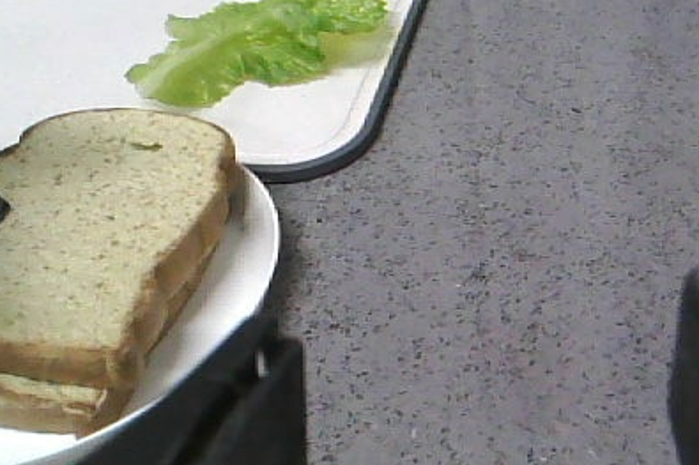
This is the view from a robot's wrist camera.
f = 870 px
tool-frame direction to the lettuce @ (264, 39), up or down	down
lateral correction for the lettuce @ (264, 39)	left
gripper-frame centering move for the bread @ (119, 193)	14.9 cm left, 8.1 cm down
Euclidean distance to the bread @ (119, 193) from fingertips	29.0 cm
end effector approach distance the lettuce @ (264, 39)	39.1 cm
